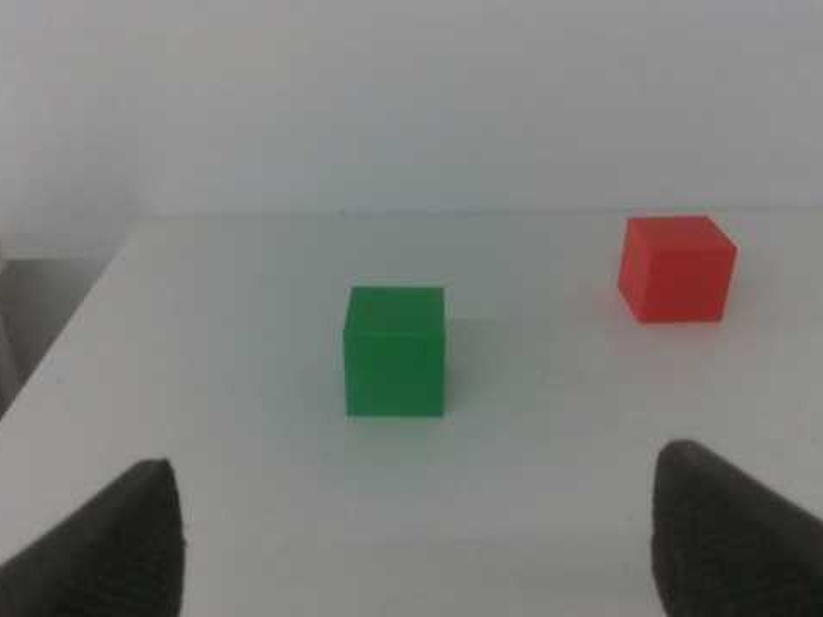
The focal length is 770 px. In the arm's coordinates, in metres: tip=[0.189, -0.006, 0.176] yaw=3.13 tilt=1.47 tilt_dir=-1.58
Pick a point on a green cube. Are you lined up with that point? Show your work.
Green cube: at (398, 350)
Going straight down, the gripper lands: below the picture
Error right in the picture ~ -0.006 m
Error up in the picture ~ 0.241 m
Picture right, in the arm's axes = (cos(yaw), sin(yaw)) = (cos(3.13), sin(3.13)) = (-1.000, 0.012)
Picture up, in the arm's axes = (-sin(yaw), cos(yaw)) = (-0.012, -1.000)
Move = error right * picture right + error up * picture up = -0.006 * (-1.000, 0.012) + 0.241 * (-0.012, -1.000) = (0.003, -0.241) m
Goal = tip + move = (0.189, -0.006) + (0.003, -0.241) = (0.192, -0.247) m
Length of the move = sqrt(0.003**2 + (-0.241)**2) = 0.241 m
Lined up (within 0.02 m)? 0.241 >= 0.02, so no
